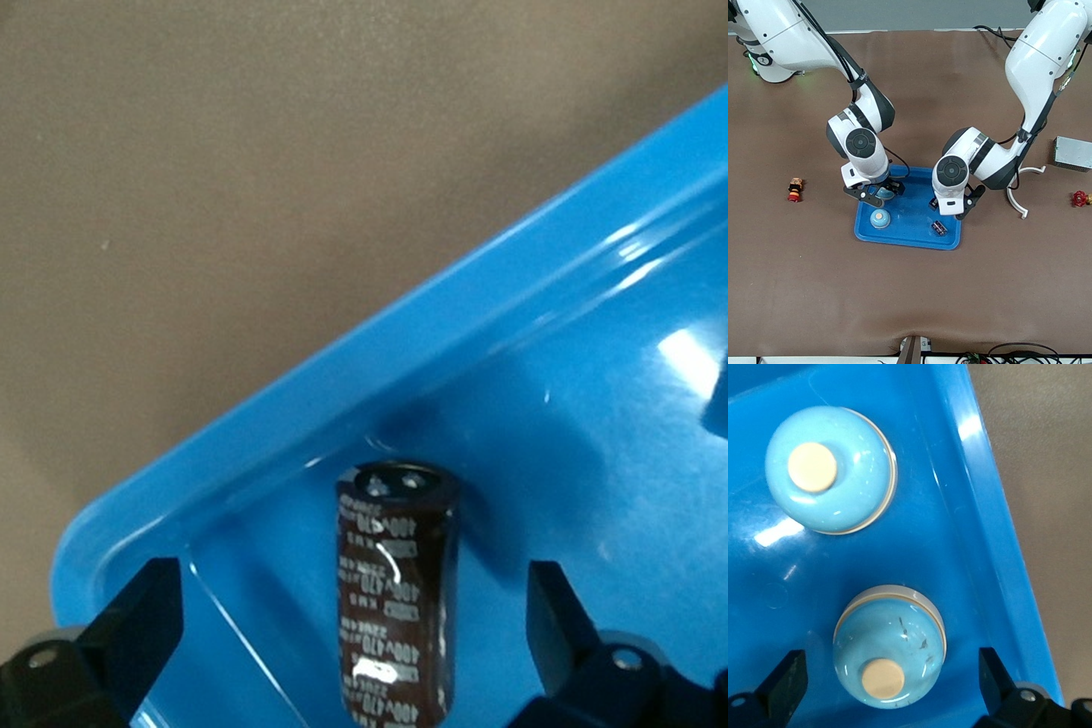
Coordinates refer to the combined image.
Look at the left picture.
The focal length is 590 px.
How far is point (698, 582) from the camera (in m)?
0.145
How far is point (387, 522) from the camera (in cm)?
12.8
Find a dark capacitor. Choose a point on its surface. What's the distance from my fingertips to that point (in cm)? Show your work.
Where the fingertips would meet: pixel (354, 592), depth: about 16.4 cm
Dark capacitor: pixel (399, 592), depth: about 13.1 cm
Forward = object depth - fingertip depth = 13.1 - 16.4 = -3.3 cm
Right of the fingertips: about 1.2 cm
Down from the fingertips: about -1.3 cm
Total distance = sqrt(forward^2 + right^2 + down^2) = sqrt((-3.3)^2 + 1.2^2 + (-1.3)^2) = 3.7 cm
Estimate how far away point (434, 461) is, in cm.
15.0
